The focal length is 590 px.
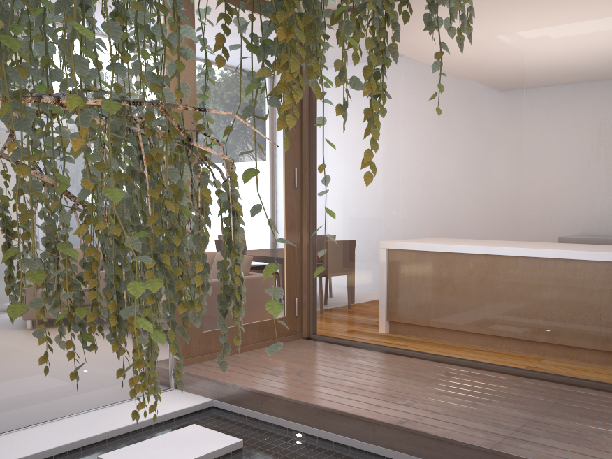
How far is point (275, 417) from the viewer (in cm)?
338

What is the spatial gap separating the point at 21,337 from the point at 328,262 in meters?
1.99

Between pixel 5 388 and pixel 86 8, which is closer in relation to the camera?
pixel 86 8

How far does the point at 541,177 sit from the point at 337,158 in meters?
1.68

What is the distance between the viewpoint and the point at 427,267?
397 centimetres

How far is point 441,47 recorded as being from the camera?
1.18 metres

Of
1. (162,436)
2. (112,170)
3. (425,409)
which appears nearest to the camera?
(112,170)

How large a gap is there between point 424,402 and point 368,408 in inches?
12.0

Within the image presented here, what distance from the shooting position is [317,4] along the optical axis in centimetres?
106

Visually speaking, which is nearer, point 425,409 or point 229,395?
point 425,409

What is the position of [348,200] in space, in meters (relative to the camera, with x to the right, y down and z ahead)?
(0.31, -0.22, 4.49)

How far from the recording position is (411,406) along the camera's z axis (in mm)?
2994

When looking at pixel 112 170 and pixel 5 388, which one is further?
pixel 5 388

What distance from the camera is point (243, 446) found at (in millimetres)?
3123

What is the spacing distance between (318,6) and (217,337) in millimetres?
3447

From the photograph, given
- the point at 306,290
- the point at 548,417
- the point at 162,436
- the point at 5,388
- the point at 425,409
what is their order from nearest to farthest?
the point at 548,417 → the point at 425,409 → the point at 162,436 → the point at 5,388 → the point at 306,290

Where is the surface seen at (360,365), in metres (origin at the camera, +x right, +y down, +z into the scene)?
(0.36, 0.89, 3.88)

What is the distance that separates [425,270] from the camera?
3990 mm

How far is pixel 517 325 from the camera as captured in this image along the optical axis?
11.4 feet

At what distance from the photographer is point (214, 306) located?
426 centimetres

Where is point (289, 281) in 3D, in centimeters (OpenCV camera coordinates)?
(-12, 40, 469)

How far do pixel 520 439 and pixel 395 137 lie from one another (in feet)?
7.75

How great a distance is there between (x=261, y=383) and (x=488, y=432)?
1.50 metres
